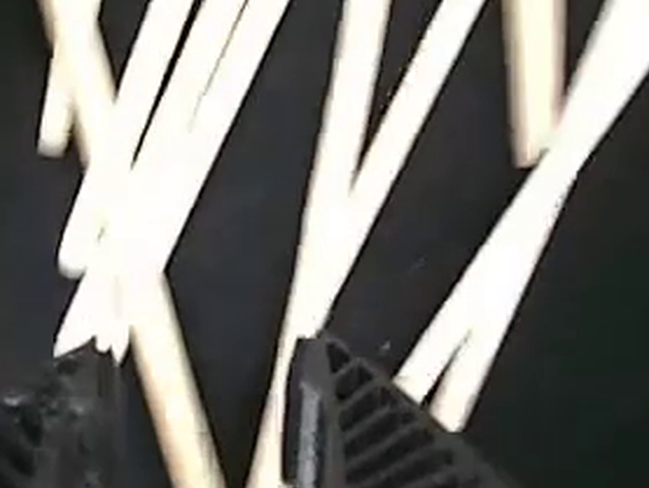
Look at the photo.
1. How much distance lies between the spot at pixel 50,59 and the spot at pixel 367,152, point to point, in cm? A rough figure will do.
5
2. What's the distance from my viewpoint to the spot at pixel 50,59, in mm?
161
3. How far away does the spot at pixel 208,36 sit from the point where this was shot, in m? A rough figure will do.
0.16
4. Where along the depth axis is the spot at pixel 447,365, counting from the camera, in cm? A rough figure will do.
19
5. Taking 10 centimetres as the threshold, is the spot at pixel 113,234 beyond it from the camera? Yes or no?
Yes
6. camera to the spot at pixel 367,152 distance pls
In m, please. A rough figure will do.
0.17
